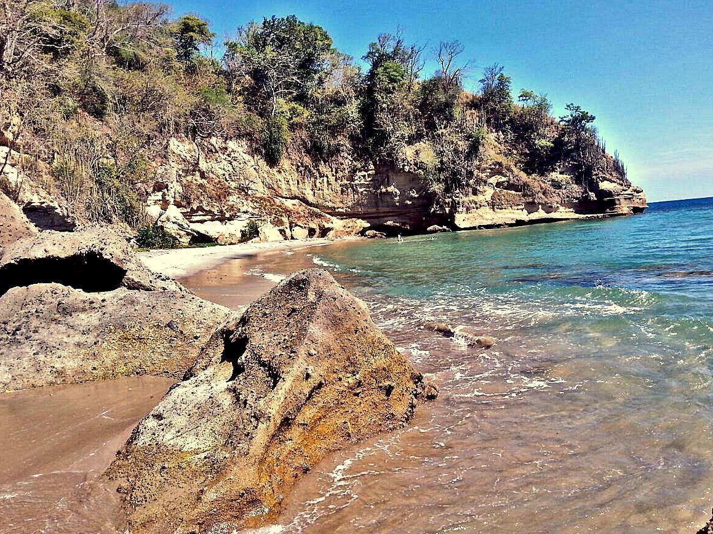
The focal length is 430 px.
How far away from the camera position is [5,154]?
15181 millimetres

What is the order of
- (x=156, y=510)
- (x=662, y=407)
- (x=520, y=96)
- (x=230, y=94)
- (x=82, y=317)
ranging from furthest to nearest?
(x=520, y=96) > (x=230, y=94) > (x=82, y=317) > (x=662, y=407) > (x=156, y=510)

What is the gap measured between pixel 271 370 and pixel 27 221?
6.09m

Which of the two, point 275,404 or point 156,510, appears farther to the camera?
point 275,404

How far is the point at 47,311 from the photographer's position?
548 cm

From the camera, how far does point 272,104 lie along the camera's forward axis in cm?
3518

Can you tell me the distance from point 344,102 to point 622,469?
4017cm

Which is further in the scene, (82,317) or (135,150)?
(135,150)

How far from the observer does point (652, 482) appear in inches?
128

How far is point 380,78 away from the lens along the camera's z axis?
38.1 metres

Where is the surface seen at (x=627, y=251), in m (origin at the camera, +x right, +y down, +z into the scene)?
(10.65, -0.64, 17.24)

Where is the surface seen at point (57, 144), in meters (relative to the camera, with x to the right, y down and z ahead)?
(-12.94, -5.33, 18.38)

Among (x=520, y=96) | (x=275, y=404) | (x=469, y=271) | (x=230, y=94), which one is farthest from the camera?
(x=520, y=96)

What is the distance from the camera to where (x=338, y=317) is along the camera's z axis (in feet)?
13.1

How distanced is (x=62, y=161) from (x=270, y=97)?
21.1m

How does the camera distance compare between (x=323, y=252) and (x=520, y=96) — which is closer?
(x=323, y=252)

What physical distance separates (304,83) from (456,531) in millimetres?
40567

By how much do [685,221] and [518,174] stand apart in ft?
45.0

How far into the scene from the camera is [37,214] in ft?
51.6

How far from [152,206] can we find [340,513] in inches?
1004

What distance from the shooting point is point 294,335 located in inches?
146

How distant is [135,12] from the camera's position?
3211 centimetres

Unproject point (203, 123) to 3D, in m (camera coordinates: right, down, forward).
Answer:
(-10.81, -10.16, 30.13)
